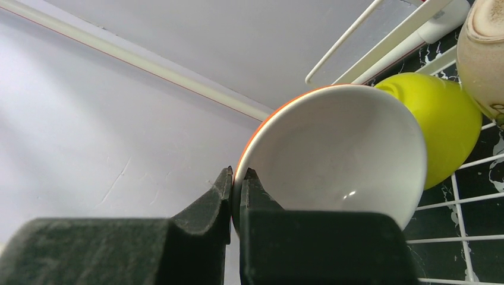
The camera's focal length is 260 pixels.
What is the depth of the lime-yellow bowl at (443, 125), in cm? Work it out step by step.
Real size ≈ 7.9 cm
Edges: (414, 72), (460, 165)
Size in the image = √((460 - 414)² + (165 - 72)²) = 104 px
Depth = focal length · real size / size in the image = 260 · 7.9 / 104 = 19.8 cm
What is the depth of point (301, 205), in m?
0.166
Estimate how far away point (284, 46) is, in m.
0.511
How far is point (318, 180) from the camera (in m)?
0.166
